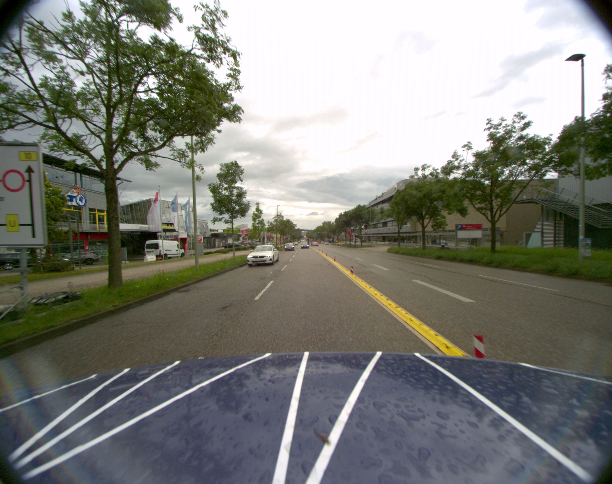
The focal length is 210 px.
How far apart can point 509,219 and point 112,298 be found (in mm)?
41951

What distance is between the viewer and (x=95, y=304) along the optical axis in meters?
5.42

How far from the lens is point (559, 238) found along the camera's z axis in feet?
72.9

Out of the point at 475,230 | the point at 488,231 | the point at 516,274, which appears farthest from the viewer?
the point at 488,231

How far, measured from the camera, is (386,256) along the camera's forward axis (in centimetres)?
2199

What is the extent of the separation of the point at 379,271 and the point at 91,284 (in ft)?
41.8

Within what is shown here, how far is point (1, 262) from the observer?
1796 cm

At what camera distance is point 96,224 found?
31.8 m

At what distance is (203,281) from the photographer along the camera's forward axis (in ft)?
32.2

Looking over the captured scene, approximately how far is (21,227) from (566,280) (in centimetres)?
1650

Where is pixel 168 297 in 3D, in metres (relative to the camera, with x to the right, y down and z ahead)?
(-4.69, 1.78, 7.26)

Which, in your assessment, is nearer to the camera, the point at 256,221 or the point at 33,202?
the point at 33,202

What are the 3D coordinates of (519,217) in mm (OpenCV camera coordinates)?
(29852, -3783, 30215)

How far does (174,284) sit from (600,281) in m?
15.8

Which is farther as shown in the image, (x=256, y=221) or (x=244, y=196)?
(x=256, y=221)

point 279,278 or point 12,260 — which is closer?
point 279,278

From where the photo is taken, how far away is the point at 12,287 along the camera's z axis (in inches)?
325

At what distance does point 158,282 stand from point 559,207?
30.6m

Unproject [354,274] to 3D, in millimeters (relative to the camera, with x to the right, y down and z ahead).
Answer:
(2054, 1282, 9318)

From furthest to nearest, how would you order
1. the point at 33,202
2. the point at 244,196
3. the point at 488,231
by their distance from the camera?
1. the point at 488,231
2. the point at 244,196
3. the point at 33,202

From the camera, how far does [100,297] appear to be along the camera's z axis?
579 cm

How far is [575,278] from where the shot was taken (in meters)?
8.59

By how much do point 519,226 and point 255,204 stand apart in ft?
120
